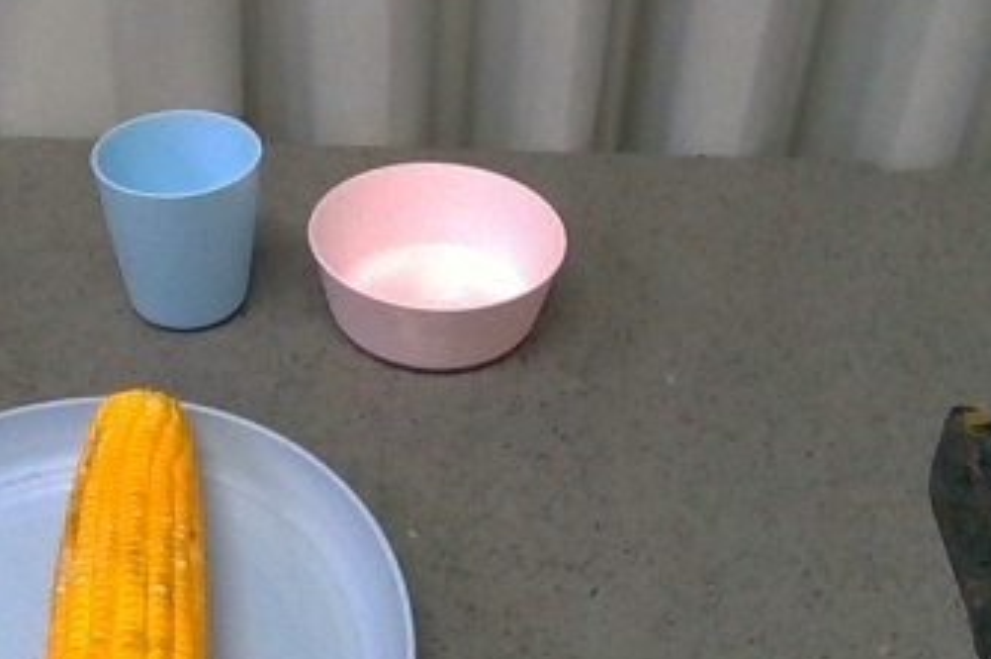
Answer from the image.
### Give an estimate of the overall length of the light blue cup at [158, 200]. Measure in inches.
about 4.2 inches

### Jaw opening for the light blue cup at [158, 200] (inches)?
about 2.6 inches

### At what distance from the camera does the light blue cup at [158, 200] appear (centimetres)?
about 51.3 centimetres

